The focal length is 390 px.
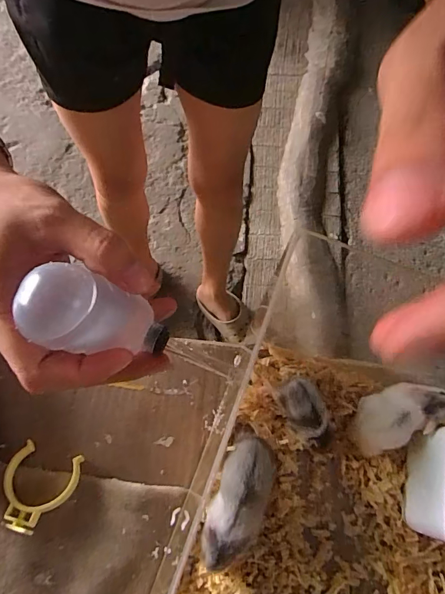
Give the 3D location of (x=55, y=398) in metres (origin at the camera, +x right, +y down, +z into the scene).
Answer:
(-0.117, 0.071, 0.278)

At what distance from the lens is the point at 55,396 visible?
27.8 cm

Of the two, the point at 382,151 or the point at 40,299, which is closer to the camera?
the point at 382,151

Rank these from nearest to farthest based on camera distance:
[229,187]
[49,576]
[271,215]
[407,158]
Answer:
[407,158] → [49,576] → [229,187] → [271,215]

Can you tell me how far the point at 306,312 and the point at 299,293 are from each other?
61 millimetres

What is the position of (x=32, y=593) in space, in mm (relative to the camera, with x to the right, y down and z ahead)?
(-113, 176, 234)

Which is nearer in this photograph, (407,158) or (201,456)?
(407,158)

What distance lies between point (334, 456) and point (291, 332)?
0.87 metres

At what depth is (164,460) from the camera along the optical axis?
268 mm

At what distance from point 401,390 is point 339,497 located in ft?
0.27

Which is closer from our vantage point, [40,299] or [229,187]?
[40,299]

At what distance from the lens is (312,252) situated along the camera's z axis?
1.17 metres

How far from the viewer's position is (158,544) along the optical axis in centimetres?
24.8

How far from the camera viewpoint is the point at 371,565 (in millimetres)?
249

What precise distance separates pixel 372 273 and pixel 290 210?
1.026 ft

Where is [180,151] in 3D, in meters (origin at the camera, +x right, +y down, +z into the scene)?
(-0.141, -0.485, 1.318)

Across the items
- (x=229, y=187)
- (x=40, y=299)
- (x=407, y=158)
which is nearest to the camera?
(x=407, y=158)

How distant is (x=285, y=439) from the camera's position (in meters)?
0.27

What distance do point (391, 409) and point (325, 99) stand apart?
1399 mm

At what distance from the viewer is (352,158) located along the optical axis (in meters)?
1.33

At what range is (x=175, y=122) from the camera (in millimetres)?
1376

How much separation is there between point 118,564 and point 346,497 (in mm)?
151

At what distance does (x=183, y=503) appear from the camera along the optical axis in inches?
10.17
